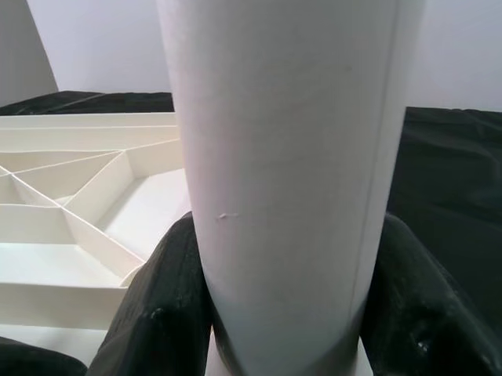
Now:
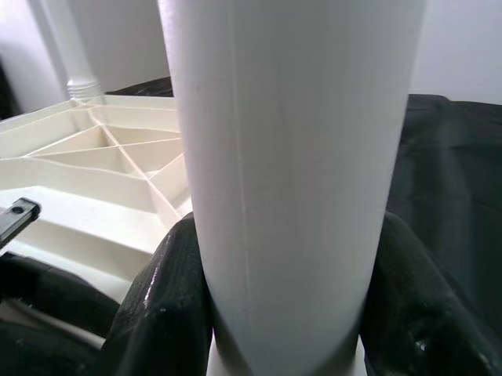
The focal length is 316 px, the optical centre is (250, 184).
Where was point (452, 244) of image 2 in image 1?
hidden
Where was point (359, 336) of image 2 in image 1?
on the gripper
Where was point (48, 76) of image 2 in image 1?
out of view
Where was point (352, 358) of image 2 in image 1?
on the gripper
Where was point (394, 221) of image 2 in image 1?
on the gripper
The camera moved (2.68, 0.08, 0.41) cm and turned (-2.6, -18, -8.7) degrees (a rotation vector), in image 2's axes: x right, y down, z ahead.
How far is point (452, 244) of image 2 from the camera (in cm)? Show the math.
Match in image 1: hidden, so can't triangulate
Depth ≈ 24.4 cm
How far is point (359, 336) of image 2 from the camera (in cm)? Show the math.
Match in image 1: it moves with the camera, so can't triangulate
Depth ≈ 6.7 cm
